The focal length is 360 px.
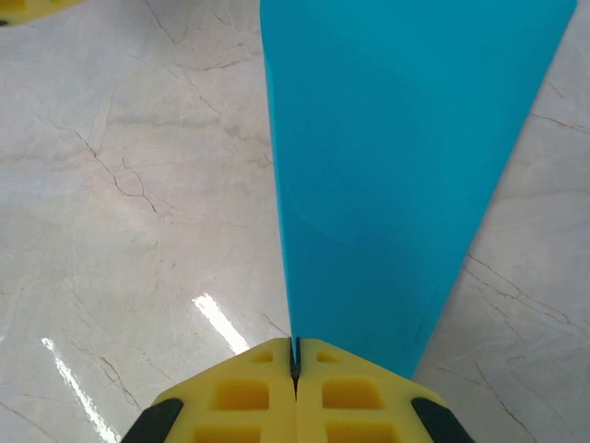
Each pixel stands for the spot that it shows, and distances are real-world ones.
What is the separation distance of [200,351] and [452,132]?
0.12m

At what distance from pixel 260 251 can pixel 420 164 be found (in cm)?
6.4

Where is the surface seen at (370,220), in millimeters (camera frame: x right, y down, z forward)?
(26, -1, 121)

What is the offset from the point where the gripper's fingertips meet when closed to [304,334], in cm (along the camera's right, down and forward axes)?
(0.3, 0.3, 3.0)

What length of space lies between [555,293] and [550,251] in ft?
0.04

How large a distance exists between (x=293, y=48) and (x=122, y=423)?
0.545 ft

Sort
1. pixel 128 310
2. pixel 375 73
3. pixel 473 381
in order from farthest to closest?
pixel 128 310 > pixel 375 73 > pixel 473 381

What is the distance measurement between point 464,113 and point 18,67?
251 millimetres

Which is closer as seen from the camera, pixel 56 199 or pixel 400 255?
pixel 400 255

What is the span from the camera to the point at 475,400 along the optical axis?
103 mm

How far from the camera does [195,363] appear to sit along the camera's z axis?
136 millimetres

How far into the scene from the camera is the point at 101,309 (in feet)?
0.52

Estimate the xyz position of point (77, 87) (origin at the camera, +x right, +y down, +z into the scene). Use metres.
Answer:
(-0.115, -0.073, 0.194)

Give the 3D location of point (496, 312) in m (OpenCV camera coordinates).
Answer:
(0.060, 0.026, 0.105)

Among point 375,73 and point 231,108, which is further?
point 231,108

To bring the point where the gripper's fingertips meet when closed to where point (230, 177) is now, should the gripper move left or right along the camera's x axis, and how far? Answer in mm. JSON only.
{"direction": "left", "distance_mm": 26}

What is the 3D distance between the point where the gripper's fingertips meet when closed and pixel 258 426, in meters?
0.04

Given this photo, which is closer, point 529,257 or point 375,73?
point 529,257

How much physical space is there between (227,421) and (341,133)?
10.2cm

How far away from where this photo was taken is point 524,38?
0.12m

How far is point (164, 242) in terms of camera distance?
15.3 centimetres

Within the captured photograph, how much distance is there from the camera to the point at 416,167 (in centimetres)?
11.9

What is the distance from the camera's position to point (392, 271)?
0.12m

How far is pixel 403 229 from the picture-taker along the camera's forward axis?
0.382ft

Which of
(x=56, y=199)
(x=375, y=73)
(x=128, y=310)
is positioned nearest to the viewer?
(x=375, y=73)

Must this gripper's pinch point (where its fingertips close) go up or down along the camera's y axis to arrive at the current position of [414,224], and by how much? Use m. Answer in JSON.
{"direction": "up", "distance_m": 0.034}

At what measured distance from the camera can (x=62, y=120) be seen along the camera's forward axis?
0.19 metres
